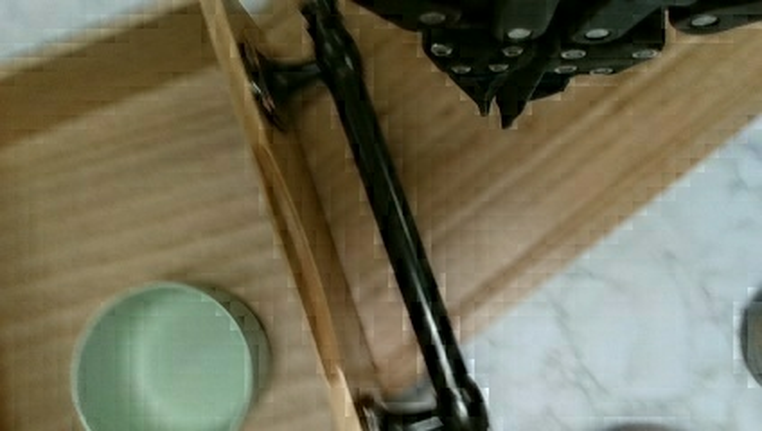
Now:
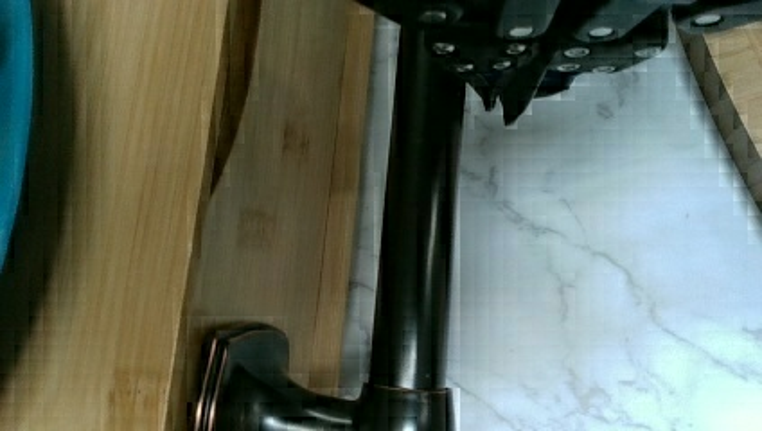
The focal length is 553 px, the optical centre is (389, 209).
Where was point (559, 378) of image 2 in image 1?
out of view
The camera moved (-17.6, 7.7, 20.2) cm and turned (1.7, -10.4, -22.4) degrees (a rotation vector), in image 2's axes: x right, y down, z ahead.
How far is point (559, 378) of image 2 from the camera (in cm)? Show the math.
In image 1: out of view, so can't triangulate
Depth by eye ≈ 21.4 cm
